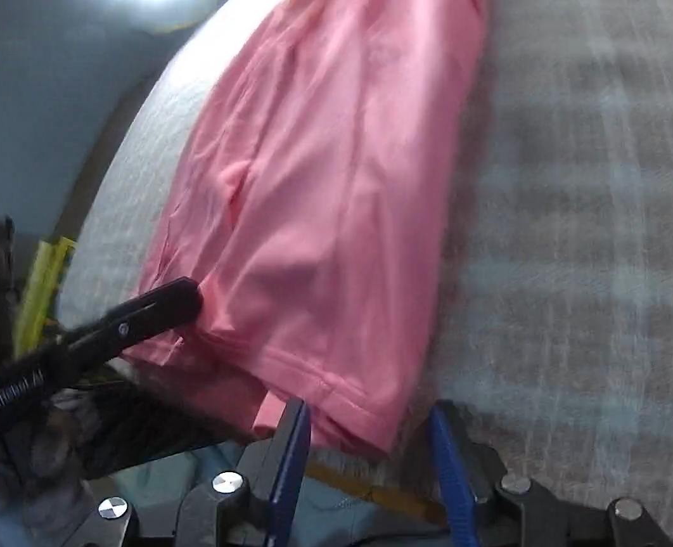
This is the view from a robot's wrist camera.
How far is the spot at (588, 372) from where the picture was taken?
[1] 19 cm [2] 11 cm [3] 6 cm [4] 33 cm
[2]
please estimate depth for the spot at (245, 525)
[1] 7 cm [2] 27 cm [3] 14 cm [4] 4 cm
[1]
Tell me the distance from the viewpoint to the spot at (575, 471).
[1] 10 cm [2] 5 cm [3] 2 cm
[1]
How much distance separates the camera from the spot at (499, 168)?
[1] 16 cm [2] 25 cm
[1]
Compared with the spot at (187, 199), is the spot at (580, 347) closer to the camera?
[1] Yes [2] No
[1]
From this vantage point, how far off is the spot at (585, 400)?
[1] 104 cm [2] 48 cm [3] 10 cm [4] 22 cm
[3]
